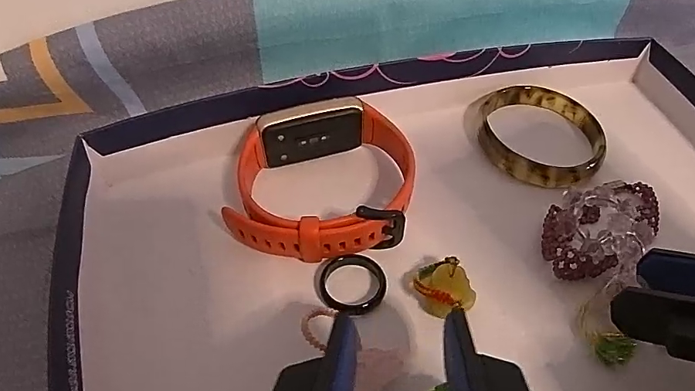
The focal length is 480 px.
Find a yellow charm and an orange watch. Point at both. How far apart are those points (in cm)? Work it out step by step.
Yellow charm: pixel (442, 284), depth ~ 15.0 cm
Orange watch: pixel (300, 134), depth ~ 17.9 cm
Difference in the image plane ~ 7.4 cm
Depth difference = 17.9 - 15.0 = 2.9 cm
Distance = sqrt(difference in the image plane**2 + depth difference**2) = sqrt(7.4**2 + 2.9**2) = 7.9 cm
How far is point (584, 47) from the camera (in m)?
0.223
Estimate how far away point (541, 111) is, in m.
0.225
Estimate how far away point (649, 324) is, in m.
0.130
